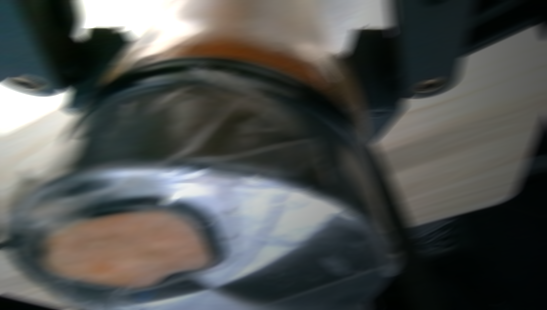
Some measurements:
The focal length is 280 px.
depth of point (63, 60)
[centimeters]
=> 6.7 cm.
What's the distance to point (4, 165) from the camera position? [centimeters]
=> 27.9 cm.
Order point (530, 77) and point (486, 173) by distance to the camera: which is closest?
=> Point (530, 77).
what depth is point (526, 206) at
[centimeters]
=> 116.6 cm.
